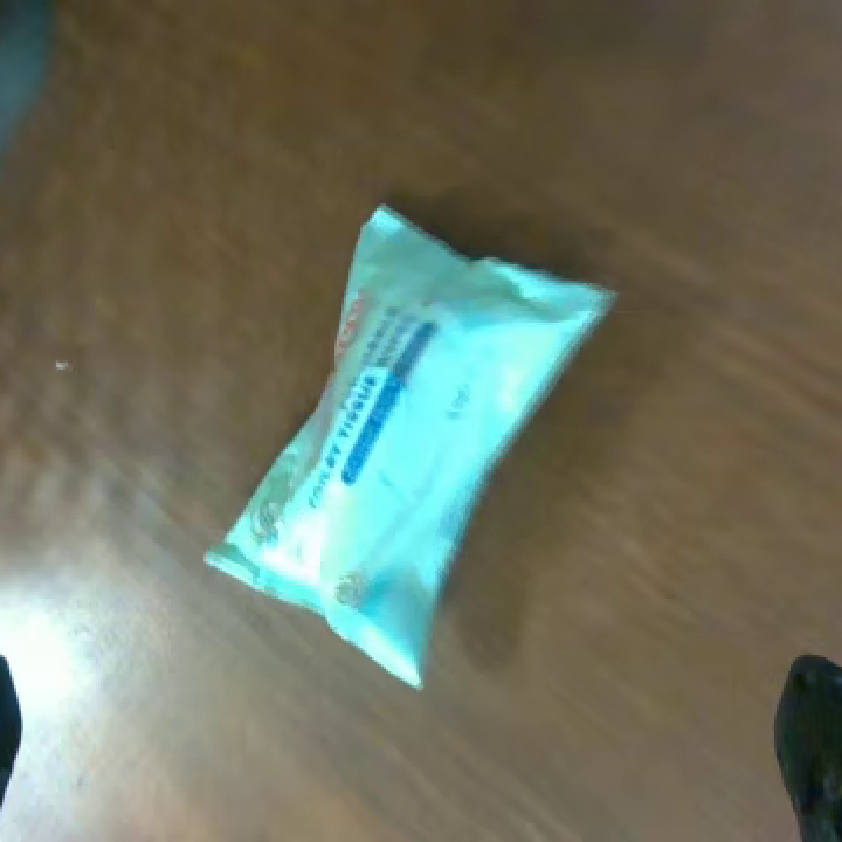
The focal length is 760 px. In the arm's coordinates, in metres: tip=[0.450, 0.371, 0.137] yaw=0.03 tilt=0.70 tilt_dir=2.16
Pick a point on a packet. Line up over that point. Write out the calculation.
Packet: pixel (466, 328)
Spot straight below the gripper: (580, 607)
Offset right in the image ≈ -0.022 m
Offset up in the image ≈ 0.076 m
Image right, in the arm's axes = (cos(yaw), sin(yaw)) = (cos(0.03), sin(0.03)) = (1.000, 0.030)
Image up, in the arm's axes = (-sin(yaw), cos(yaw)) = (-0.030, 1.000)
Move = offset right · image right + offset up · image up = -0.022 · (1.000, 0.030) + 0.076 · (-0.030, 1.000) = (-0.024, 0.075) m
Goal = tip + move = (0.450, 0.371) + (-0.024, 0.075) = (0.426, 0.446) m
Length of the move = √((-0.024)² + 0.075²) = 0.079 m
Lined up before moving (within 0.02 m)? 0.079 ≥ 0.02, so no
